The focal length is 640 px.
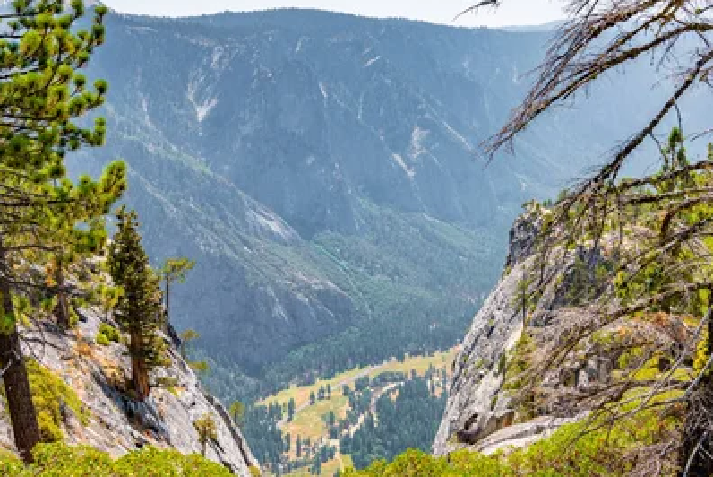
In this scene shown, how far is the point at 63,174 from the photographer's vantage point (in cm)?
1530

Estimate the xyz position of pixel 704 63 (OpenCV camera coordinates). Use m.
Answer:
(4.21, -2.11, 7.74)

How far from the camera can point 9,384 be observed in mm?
14914

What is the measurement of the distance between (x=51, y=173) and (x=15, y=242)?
2.89 m

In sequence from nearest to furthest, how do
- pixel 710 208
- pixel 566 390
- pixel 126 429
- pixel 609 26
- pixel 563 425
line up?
pixel 609 26 < pixel 566 390 < pixel 710 208 < pixel 563 425 < pixel 126 429

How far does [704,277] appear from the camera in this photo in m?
9.71

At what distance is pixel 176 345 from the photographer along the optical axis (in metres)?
69.0

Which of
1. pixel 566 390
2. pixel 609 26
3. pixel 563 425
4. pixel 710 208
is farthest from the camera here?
pixel 563 425

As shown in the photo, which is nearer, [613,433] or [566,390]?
[566,390]

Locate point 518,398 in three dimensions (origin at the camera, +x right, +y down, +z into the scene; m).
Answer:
(2.50, 2.48, 9.86)

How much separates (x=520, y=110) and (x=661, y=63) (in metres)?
1.76

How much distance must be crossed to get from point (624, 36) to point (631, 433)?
838 cm

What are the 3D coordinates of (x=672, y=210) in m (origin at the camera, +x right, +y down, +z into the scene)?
(4.40, -0.39, 8.92)

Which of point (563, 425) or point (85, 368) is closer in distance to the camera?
point (563, 425)

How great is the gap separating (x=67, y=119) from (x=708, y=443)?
551 inches

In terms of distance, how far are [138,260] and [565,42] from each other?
107 ft

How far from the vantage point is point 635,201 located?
8742 mm

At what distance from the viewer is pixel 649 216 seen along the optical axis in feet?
33.4

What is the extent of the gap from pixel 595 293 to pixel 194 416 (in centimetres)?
4610

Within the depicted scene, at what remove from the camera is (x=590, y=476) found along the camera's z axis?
441 inches

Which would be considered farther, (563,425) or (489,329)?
(489,329)

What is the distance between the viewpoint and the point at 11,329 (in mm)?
14380

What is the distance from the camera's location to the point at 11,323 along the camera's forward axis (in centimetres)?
1428
